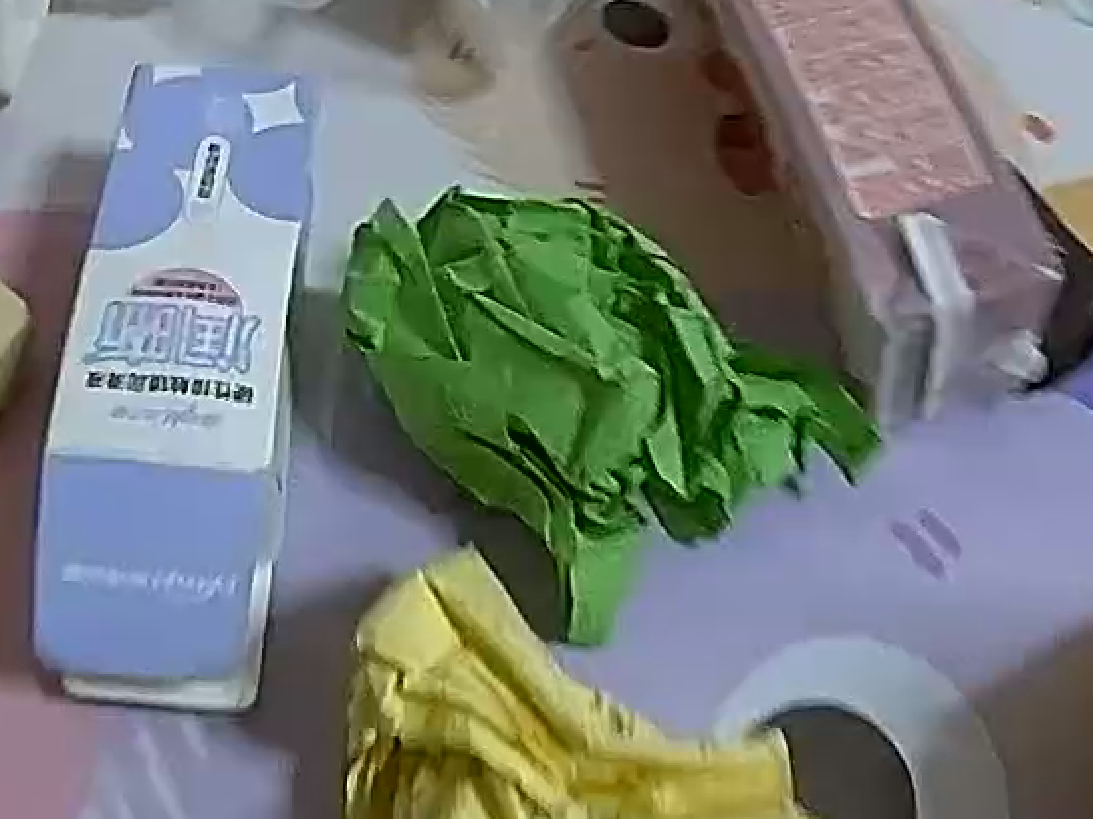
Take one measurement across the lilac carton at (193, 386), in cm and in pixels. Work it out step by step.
Real size: about 3.6 cm
Opposite edges: (56, 372), (288, 396)
Apparent size = sqrt((288 - 56)^2 + (396 - 372)^2) = 233 px
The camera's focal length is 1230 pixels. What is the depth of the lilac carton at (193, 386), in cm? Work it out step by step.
Depth = focal length * real size / apparent size = 1230 * 3.6 / 233 = 19.0 cm
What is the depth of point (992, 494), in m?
0.240
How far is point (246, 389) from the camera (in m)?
0.185
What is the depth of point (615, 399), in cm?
18.8
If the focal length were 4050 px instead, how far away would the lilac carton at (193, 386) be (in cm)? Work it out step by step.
Depth = focal length * real size / apparent size = 4050 * 3.6 / 233 = 62.6 cm
